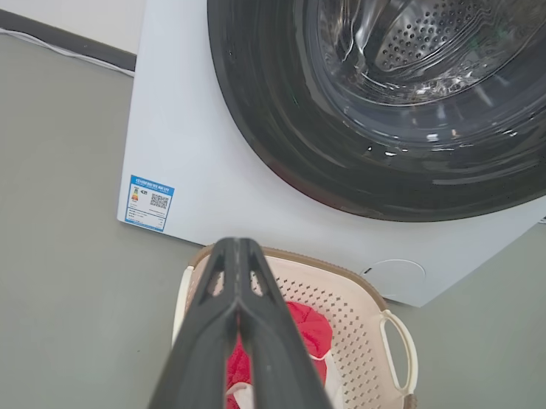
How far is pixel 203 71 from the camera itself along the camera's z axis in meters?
0.439

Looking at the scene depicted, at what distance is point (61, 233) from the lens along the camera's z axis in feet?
1.939

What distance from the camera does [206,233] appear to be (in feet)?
2.065

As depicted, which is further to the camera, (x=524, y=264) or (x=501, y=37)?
(x=524, y=264)

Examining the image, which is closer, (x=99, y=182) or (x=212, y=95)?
(x=212, y=95)

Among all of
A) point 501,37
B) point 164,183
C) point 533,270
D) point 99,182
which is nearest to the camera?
point 501,37

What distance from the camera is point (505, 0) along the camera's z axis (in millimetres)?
417

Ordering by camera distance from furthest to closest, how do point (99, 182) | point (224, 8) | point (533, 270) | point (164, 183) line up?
point (533, 270)
point (99, 182)
point (164, 183)
point (224, 8)

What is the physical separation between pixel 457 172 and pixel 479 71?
0.126 metres

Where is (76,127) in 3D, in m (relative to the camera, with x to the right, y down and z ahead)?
(-0.443, -0.174, 0.788)

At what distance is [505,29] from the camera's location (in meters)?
0.438

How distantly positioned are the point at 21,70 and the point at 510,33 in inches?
39.22

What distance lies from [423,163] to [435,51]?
0.136 meters

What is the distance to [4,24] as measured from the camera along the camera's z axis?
971 millimetres

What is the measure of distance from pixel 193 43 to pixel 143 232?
1.209 ft

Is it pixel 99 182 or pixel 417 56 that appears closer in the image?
pixel 417 56

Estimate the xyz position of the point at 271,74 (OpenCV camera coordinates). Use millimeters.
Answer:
(-3, -148, 420)

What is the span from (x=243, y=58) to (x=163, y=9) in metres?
0.104

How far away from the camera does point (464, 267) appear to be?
65.5cm

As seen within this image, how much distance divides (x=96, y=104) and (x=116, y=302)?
0.556 metres

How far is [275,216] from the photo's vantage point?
0.591 metres

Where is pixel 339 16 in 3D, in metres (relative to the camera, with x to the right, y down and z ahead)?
(0.072, -0.210, 0.419)

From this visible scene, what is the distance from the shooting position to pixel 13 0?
969 mm
